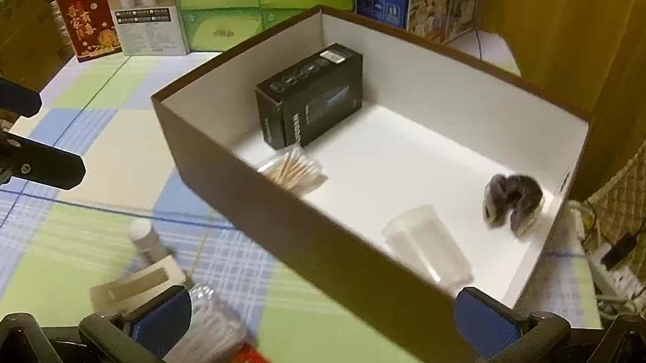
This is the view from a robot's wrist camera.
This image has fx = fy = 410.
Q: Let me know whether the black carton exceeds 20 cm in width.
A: no
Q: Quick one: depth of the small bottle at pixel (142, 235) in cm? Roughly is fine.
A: It's roughly 33 cm from the lens.
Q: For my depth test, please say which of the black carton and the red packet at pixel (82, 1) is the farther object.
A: The red packet is farther.
